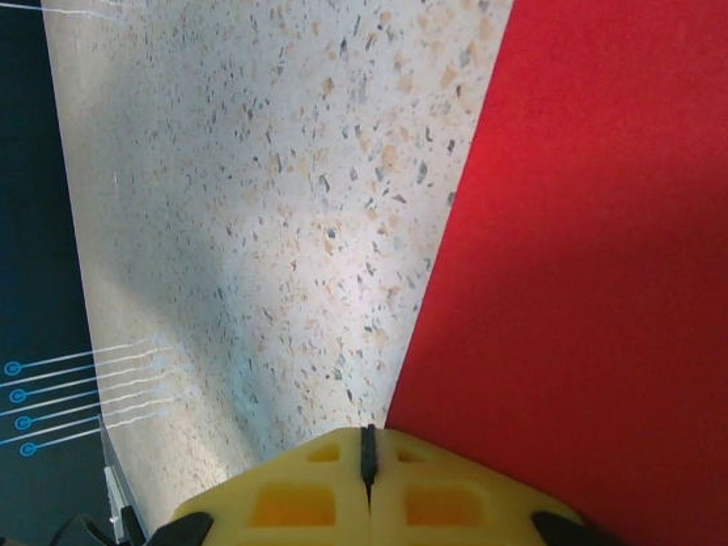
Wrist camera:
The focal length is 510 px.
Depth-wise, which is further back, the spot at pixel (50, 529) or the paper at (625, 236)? The spot at pixel (50, 529).
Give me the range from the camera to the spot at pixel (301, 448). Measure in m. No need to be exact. Roughly 0.08 m.
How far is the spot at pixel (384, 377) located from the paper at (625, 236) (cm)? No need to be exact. Roughly 6 cm.
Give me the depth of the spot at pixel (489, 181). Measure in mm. Roughly 66 mm.
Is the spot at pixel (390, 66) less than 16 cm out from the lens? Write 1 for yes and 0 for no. 1
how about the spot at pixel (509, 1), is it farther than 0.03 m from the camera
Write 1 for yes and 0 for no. 1
